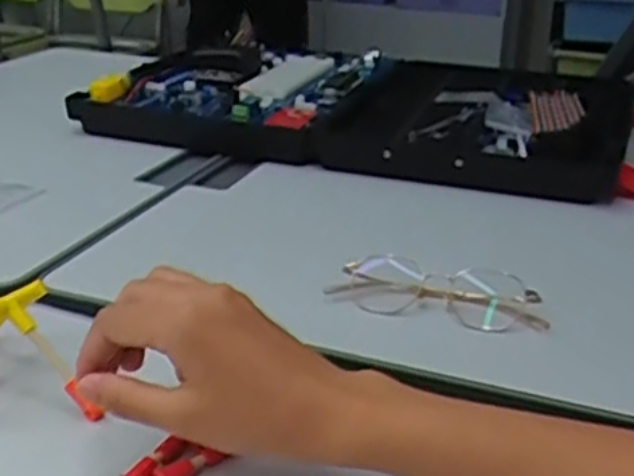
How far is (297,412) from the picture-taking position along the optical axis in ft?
1.200

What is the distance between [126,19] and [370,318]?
8.032 feet

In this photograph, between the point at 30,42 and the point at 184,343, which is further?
the point at 30,42

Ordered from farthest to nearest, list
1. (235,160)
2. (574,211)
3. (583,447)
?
(235,160)
(574,211)
(583,447)

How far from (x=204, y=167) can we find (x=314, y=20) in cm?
187.8

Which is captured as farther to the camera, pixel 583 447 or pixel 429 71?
pixel 429 71

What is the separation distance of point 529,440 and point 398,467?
59 mm

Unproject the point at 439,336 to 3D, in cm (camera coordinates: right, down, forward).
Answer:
(8.6, 6.9, 57.6)

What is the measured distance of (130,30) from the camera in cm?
278.6

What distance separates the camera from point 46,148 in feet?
2.809

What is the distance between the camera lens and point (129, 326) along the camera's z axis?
37.8cm

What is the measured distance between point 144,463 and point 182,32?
2.338 metres

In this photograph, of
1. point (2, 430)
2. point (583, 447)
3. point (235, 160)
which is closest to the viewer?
point (583, 447)

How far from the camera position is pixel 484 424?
36.6cm

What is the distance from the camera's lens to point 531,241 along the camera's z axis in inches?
32.36

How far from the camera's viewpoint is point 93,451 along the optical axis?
0.428 metres

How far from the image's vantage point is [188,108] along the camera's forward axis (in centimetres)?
87.7

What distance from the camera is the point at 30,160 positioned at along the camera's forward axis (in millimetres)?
824

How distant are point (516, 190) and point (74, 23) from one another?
7.629 feet

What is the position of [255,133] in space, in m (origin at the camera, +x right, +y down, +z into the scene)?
(-0.062, -0.106, 0.841)

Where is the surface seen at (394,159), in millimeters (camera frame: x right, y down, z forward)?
(76, -77, 807)

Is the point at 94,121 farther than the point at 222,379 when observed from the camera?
Yes

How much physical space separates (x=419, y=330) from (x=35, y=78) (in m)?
0.680
